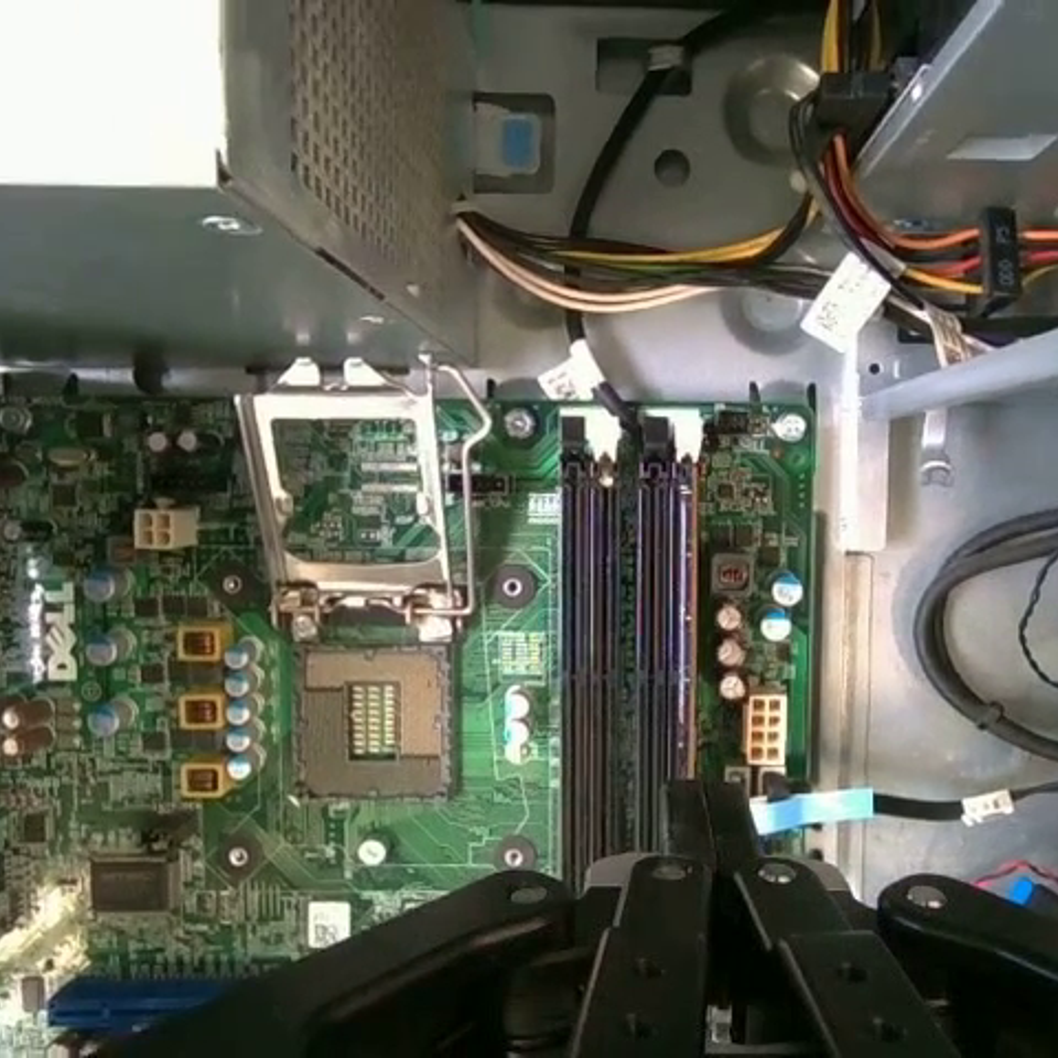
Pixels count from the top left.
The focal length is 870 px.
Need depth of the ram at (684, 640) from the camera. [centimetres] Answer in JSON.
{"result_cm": 21.3}
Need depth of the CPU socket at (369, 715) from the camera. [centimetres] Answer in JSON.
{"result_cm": 23.6}
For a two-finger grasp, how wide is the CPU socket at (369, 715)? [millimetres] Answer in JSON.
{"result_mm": 40}
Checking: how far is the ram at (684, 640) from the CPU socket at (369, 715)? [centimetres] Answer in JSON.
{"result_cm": 9.0}
